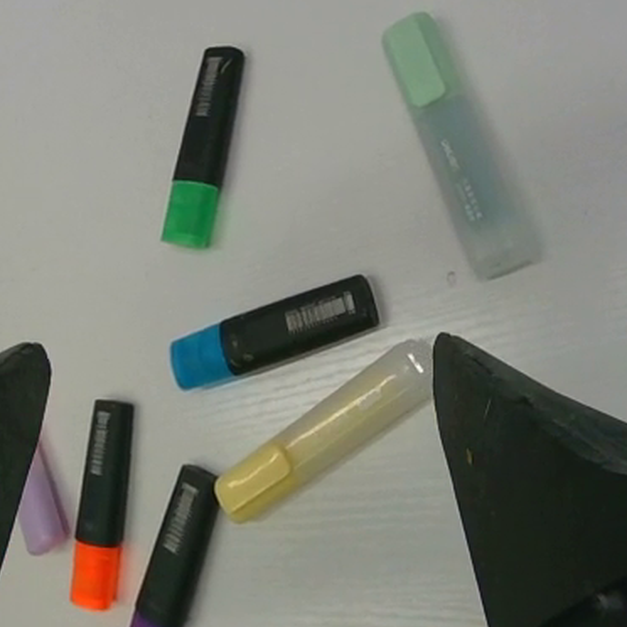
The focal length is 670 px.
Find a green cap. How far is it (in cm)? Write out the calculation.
Location: (192, 201)
Edges: (185, 244), (197, 183)
Size in the image = √((197 − 185)² + (244 − 183)²) = 62 px
Physical size ≈ 3.1 cm
Distance from the camera = focal length × physical size ÷ size in the image = 670 × 3.1 ÷ 62 = 33.5 cm
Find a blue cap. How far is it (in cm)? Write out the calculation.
Location: (199, 364)
Edges: (191, 334), (207, 385)
Size in the image = √((207 − 191)² + (385 − 334)²) = 53 px
Physical size ≈ 2.6 cm
Distance from the camera = focal length × physical size ÷ size in the image = 670 × 2.6 ÷ 53 = 32.9 cm
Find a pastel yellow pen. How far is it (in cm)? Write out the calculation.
Location: (390, 390)
Edges: (312, 408), (348, 456)
Size in the image = √((348 − 312)² + (456 − 408)²) = 60 px
Physical size ≈ 2.5 cm
Distance from the camera = focal length × physical size ÷ size in the image = 670 × 2.5 ÷ 60 = 27.9 cm
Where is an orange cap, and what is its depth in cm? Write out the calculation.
Location: (95, 580)
Edges: (92, 609), (98, 547)
Size in the image = √((98 − 92)² + (609 − 547)²) = 62 px
Physical size ≈ 3.2 cm
Distance from the camera = focal length × physical size ÷ size in the image = 670 × 3.2 ÷ 62 = 34.6 cm
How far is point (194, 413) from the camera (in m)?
0.334
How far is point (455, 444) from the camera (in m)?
0.132
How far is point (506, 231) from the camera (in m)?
0.255
